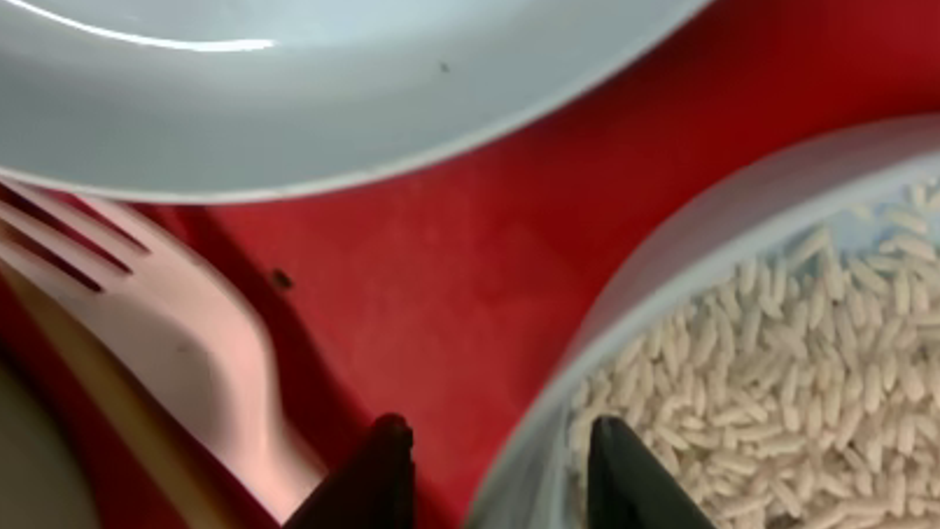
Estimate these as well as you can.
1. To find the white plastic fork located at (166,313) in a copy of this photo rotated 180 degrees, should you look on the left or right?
right
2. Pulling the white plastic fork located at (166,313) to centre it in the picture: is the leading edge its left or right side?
right
